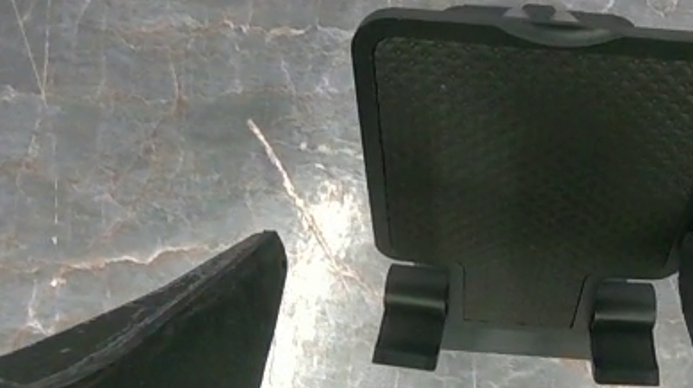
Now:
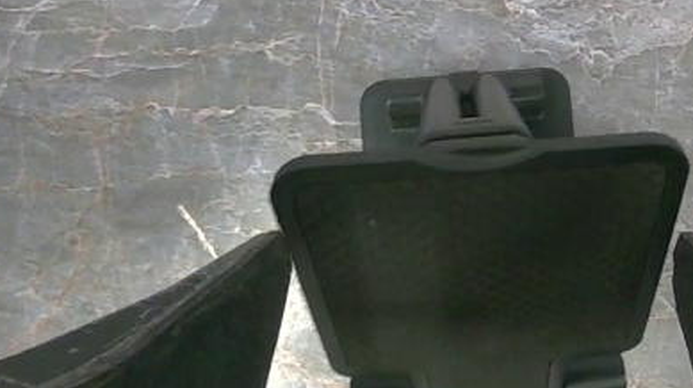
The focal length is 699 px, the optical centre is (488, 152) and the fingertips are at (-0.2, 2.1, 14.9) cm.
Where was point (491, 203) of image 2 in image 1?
[560, 84]
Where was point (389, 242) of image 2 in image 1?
[454, 111]
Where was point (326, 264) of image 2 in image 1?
[392, 126]
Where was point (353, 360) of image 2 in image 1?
[397, 241]
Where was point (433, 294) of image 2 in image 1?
[486, 177]
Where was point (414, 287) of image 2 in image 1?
[469, 165]
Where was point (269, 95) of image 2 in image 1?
[339, 16]
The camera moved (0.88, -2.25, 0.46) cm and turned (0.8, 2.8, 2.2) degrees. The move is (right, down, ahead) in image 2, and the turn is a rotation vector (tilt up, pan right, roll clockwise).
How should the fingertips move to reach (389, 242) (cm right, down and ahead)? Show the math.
In image 1: (454, 111)
Lens distortion: small
Corrected for the turn = (454, 111) rotated by (-0.8, -2.8, -2.2) degrees = (418, 123)
Shift in y = 123 - 242 = -119 px
Pixels from centre = 123 - 152 = -29 px
Depth = (focal length · move down - pixels from centre · move ahead) / shift = (699 · (-2.25) - (-29) · 0.46) / (-119) = (-1572.75 - (-13.34)) / (-119) = -1559.41 / (-119) = 13.1 cm
Right of the camera = (x - centre x) · depth / focal length = (389 - 488) · 13.1 / 699 = -1.9 cm
Down from the camera = (y - centre y) · depth / focal length = (242 - 152) · 13.1 / 699 = 1.7 cm
Offset = (right, down, depth) - fingertips = (-1.9, 1.7, 13.1) - (-0.2, 2.1, 14.9) = (-1.7, -0.4, -1.8) cm
If I closed now, would that point be between the fingertips? maybe
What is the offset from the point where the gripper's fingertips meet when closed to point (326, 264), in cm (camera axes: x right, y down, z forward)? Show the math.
In image 1: (392, 126)
Lens distortion: small
Corrected for the turn = (392, 126) rotated by (-0.8, -2.8, -2.2) degrees = (356, 140)
Shift in y = 140 - 264 = -124 px
Pixels from centre = 140 - 152 = -12 px
Depth = (focal length · move down - pixels from centre · move ahead) / shift = (699 · (-2.25) - (-12) · 0.46) / (-124) = (-1572.75 - (-5.52)) / (-124) = -1567.23 / (-124) = 12.6 cm
Right of the camera = (x - centre x) · depth / focal length = (326 - 488) · 12.6 / 699 = -2.9 cm
Down from the camera = (y - centre y) · depth / focal length = (264 - 152) · 12.6 / 699 = 2.0 cm
Offset = (right, down, depth) - fingertips = (-2.9, 2.0, 12.6) - (-0.2, 2.1, 14.9) = (-2.7, -0.1, -2.3) cm
If I closed now, would that point be between the fingertips? maybe
